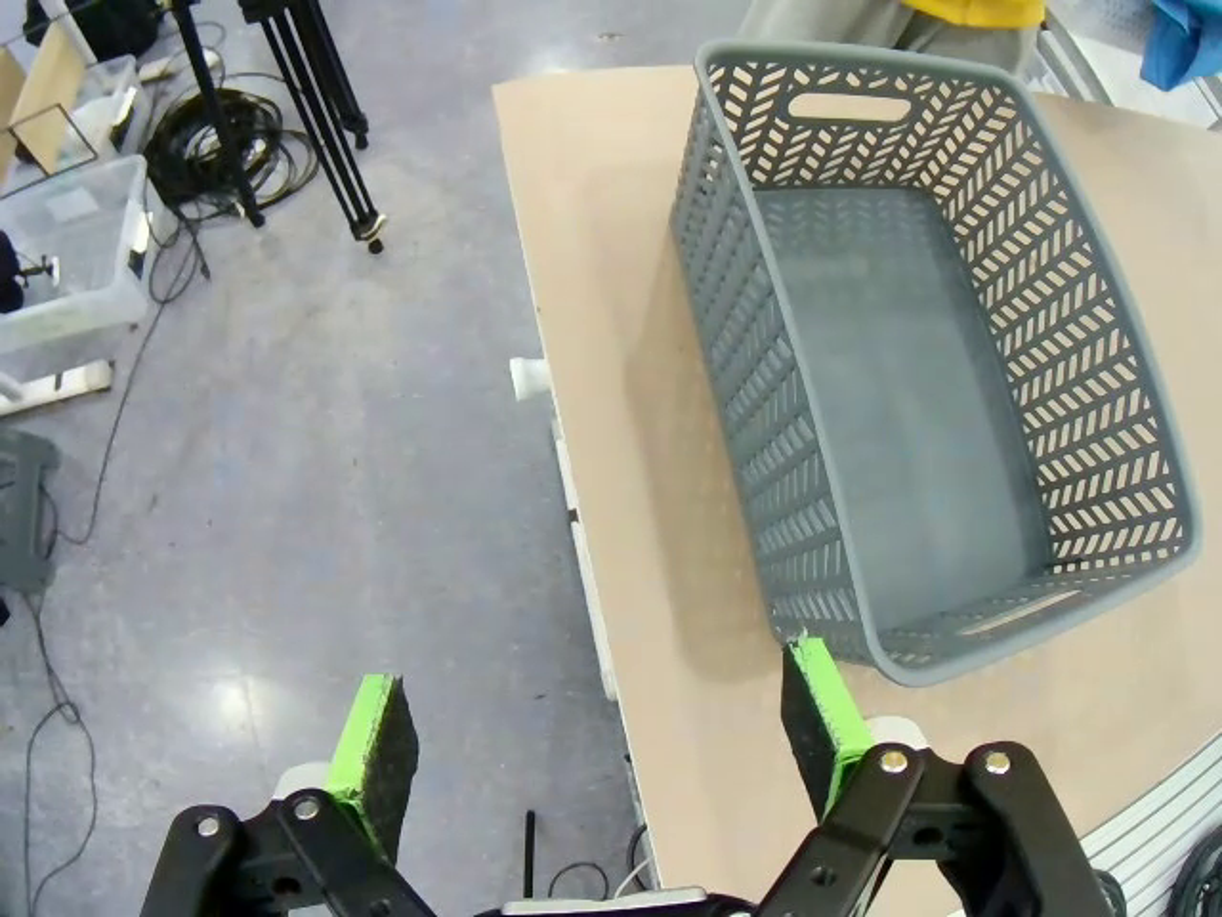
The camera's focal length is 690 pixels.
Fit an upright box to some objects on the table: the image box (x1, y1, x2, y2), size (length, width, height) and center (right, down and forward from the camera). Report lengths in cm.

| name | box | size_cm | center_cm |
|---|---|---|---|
| gray plastic basket | [672, 44, 1195, 686] | [37.5, 22.4, 12.5] | [16.2, -9.5, 34.7] |

